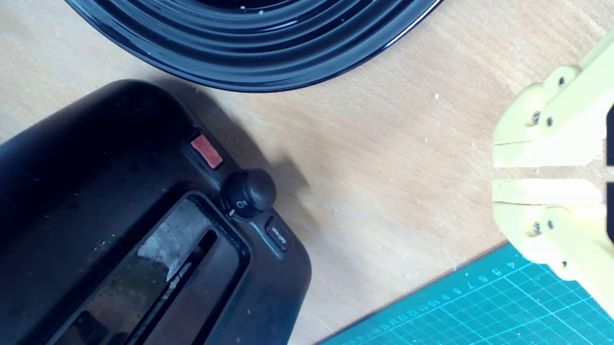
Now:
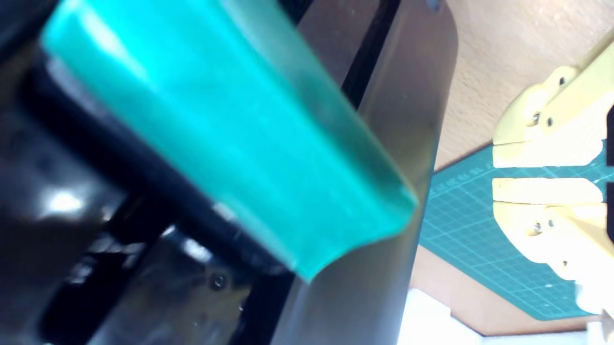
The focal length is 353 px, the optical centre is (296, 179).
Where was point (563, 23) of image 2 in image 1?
[384, 250]
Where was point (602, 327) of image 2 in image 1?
out of view
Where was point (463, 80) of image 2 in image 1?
[333, 275]
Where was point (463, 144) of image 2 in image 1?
[346, 317]
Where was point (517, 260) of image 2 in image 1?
out of view
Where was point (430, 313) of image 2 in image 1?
out of view
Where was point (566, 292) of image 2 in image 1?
out of view
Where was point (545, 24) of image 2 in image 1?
[374, 250]
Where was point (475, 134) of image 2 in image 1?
[352, 311]
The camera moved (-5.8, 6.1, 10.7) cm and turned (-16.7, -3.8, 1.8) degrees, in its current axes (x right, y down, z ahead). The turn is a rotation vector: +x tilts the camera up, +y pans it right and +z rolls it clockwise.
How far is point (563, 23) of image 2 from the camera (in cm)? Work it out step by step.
Same point in image 1: (384, 250)
Lens distortion: small
With the camera's turn undone = (384, 250) rotated by (16.7, 3.8, -1.8) degrees = (409, 143)
Parallax in x = 409 - 563 = -154 px
Pixels from centre = 409 - 296 = 113 px
Depth = (focal length * move right - pixels from centre * move ahead) / parallax = (353 * (-5.8) - 113 * 10.7) / (-154) = (-2047.4 - 1209.1) / (-154) = -3256.5 / (-154) = 21.1 cm
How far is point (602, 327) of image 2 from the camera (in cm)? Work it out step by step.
Same point in image 1: out of view, so can't triangulate
Estimated depth: about 42.2 cm
